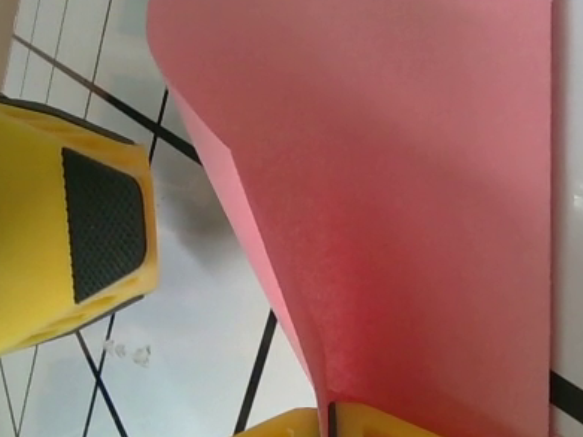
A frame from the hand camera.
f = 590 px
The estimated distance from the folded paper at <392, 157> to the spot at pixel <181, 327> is 3.8 in.
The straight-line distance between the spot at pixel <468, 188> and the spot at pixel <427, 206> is 0.3 in.
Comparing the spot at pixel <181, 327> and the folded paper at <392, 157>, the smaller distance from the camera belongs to the folded paper at <392, 157>.
